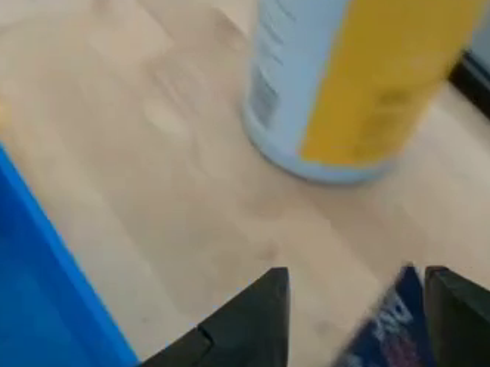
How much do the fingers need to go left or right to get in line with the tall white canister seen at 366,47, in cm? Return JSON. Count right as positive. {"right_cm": 1.3}
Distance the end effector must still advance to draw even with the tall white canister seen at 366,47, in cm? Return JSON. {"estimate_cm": 11.2}
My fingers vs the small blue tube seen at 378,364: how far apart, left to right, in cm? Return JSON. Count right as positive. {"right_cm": 1.4}
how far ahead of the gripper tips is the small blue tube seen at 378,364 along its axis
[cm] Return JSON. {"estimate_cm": 4.2}
